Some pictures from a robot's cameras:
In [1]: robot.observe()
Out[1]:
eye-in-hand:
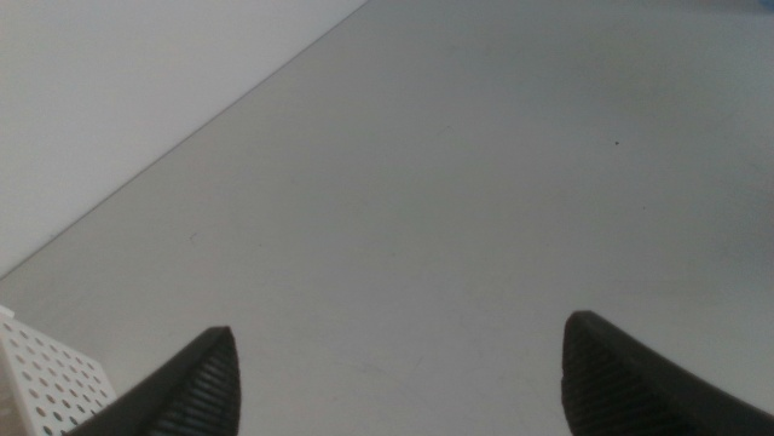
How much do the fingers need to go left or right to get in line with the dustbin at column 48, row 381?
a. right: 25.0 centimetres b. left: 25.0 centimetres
b.

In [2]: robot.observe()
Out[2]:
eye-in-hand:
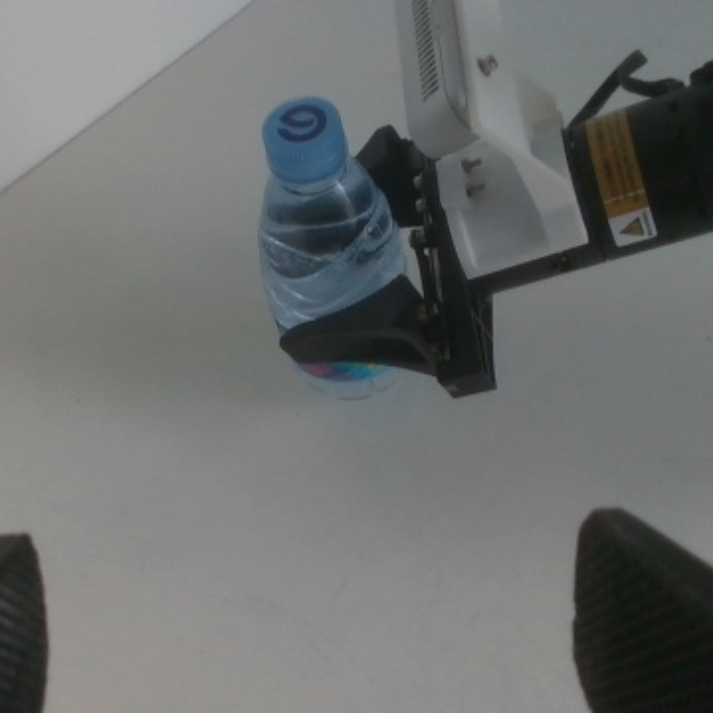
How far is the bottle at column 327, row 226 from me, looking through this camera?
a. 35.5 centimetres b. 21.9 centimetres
a.

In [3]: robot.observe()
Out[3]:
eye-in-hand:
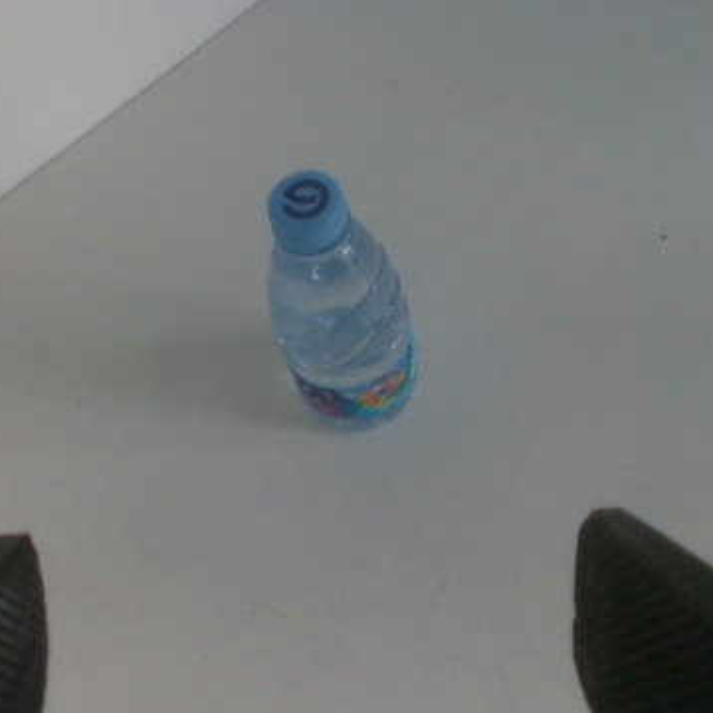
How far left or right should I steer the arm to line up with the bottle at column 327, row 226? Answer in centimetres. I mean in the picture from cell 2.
Right: 1.3 centimetres

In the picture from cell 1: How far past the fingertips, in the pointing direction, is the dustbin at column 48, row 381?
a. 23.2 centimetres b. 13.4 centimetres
a.

